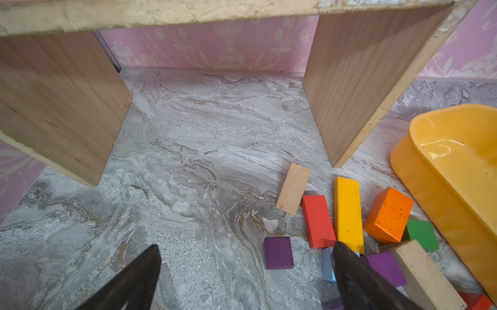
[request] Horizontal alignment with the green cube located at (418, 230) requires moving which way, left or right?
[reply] Right
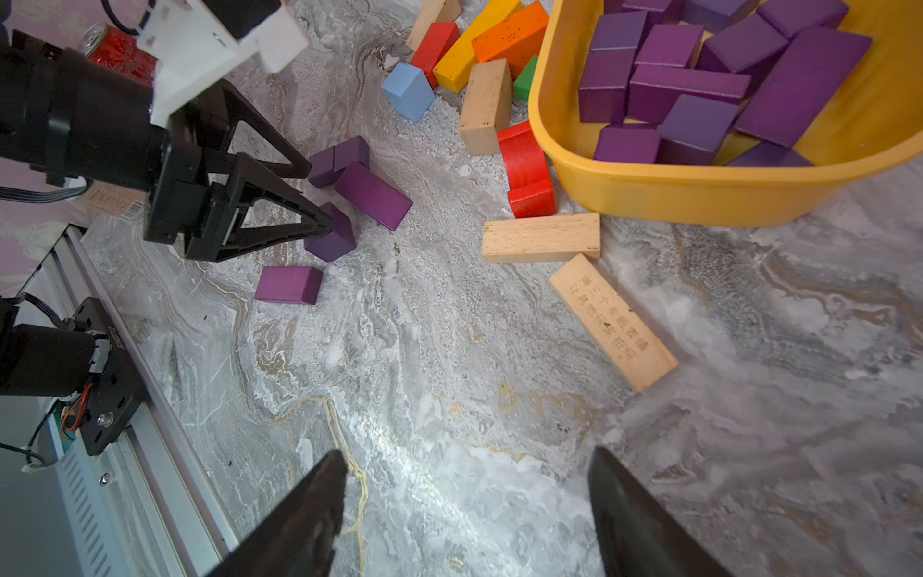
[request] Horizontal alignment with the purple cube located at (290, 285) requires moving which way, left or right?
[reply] Left
